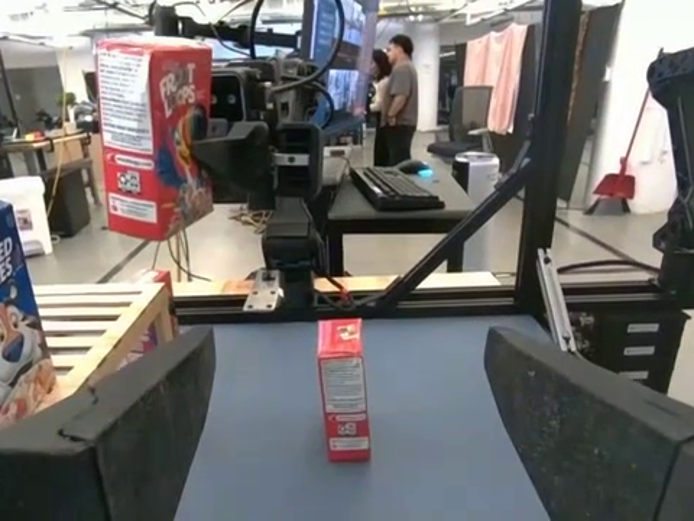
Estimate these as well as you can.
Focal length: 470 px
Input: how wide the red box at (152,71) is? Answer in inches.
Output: 2.4 inches
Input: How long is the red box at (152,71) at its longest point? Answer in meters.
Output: 0.122 meters
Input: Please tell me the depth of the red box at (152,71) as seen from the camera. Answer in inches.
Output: 10.7 inches
